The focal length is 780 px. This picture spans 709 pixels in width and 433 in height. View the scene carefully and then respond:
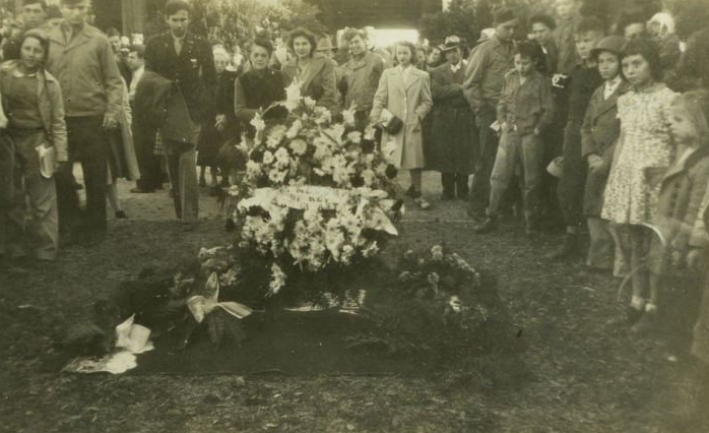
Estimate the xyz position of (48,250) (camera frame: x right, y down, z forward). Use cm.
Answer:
(-253, 28, 641)

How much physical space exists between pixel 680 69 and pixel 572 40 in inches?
94.2

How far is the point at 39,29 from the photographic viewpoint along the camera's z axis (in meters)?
6.41

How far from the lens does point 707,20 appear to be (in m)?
4.28

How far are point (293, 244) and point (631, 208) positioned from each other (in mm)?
2216

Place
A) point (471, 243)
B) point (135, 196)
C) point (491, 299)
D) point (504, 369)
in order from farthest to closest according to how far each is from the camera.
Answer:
point (135, 196)
point (471, 243)
point (491, 299)
point (504, 369)

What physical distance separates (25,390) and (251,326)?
1.32 m

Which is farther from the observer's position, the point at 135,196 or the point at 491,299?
the point at 135,196

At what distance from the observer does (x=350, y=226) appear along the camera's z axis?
16.1 ft

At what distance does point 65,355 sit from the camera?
14.4 feet

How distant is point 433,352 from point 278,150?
167 cm

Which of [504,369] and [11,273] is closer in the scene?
[504,369]

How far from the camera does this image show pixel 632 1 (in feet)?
20.0

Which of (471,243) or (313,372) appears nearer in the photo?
(313,372)

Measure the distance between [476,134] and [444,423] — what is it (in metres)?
6.03

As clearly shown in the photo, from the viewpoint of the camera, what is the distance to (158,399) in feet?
12.7

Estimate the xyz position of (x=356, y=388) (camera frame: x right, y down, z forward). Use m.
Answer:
(0.01, 0.88, 3.98)

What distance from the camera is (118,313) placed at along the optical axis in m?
4.83

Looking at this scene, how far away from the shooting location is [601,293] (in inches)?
216

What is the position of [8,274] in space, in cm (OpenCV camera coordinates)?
(-263, 44, 589)

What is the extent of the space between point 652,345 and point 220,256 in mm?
2788

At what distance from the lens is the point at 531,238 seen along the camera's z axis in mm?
7096

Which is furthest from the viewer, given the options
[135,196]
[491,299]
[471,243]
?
[135,196]
